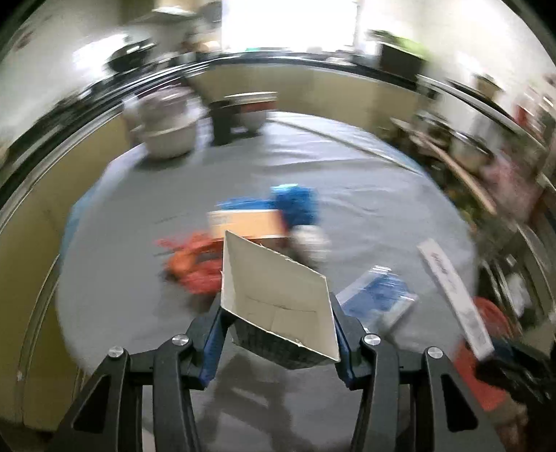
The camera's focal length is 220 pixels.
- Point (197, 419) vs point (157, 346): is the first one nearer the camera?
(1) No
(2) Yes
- 2
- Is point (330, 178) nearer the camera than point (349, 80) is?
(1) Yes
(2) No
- 1
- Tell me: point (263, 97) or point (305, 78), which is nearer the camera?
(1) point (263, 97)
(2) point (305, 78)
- 1
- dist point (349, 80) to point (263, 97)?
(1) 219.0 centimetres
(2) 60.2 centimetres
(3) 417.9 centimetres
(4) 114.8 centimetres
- 4
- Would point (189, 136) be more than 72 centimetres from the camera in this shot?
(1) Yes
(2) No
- 2
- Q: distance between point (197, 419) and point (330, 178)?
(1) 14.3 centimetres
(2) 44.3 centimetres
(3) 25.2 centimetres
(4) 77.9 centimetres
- 2
